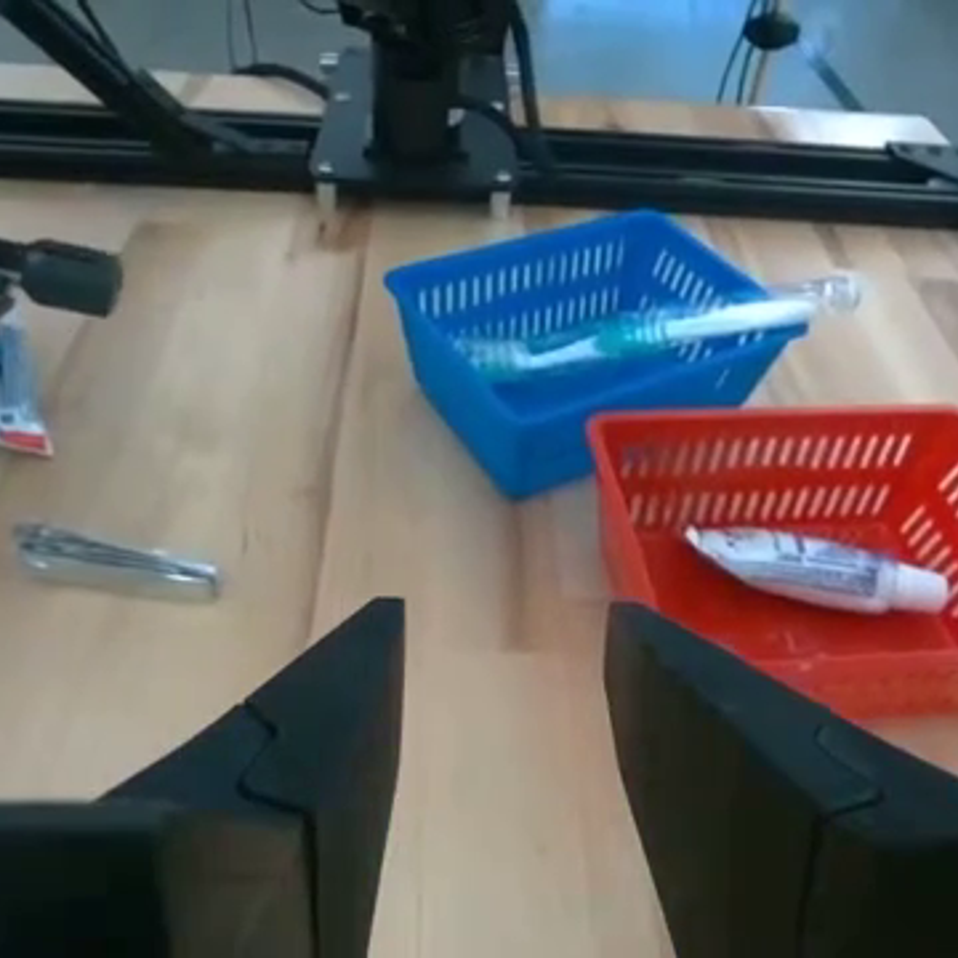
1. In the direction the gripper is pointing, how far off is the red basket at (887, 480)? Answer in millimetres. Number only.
231
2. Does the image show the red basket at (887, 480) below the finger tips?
No.
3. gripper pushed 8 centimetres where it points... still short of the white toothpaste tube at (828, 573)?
Yes.
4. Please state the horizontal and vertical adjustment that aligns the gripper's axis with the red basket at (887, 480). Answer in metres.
right: 0.169, down: 0.066
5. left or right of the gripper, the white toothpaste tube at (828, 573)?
right
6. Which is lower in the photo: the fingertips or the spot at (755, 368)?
The fingertips.
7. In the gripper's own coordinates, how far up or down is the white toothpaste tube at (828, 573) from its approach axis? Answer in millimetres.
down: 87
